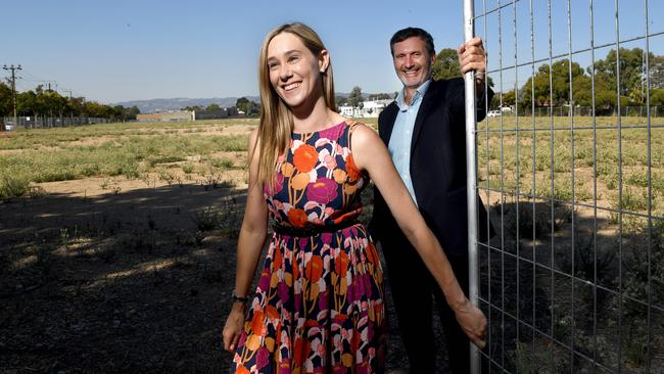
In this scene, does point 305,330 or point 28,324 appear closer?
point 305,330

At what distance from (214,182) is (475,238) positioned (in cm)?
1100

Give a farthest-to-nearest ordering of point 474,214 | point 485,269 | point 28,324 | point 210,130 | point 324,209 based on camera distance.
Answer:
point 210,130
point 485,269
point 28,324
point 474,214
point 324,209

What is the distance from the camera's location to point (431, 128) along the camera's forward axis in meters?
2.88

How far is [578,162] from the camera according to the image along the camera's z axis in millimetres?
15156

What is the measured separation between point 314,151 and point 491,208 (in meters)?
7.91

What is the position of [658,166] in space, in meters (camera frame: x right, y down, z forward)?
(7.06, -0.45, 12.53)

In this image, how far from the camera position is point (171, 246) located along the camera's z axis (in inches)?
288

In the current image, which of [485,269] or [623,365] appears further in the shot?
[485,269]

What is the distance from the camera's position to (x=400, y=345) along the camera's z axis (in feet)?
14.2

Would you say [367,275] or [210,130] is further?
[210,130]

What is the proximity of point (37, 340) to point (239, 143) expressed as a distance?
75.8ft

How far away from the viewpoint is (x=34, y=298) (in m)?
5.40

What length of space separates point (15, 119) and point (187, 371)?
73253mm

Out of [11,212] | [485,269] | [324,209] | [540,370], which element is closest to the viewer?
[324,209]

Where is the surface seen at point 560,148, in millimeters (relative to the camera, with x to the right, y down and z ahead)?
(7684, -1289, 19484)

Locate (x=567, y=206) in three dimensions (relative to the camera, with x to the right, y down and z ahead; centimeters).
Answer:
(369, 31, 907)

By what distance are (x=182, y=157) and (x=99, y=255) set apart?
14.8 metres

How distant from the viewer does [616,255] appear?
19.9 feet

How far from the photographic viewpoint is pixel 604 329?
4.28 metres

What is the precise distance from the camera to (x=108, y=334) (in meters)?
4.60

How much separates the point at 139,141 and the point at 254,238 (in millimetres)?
33075

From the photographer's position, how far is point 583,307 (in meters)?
4.73
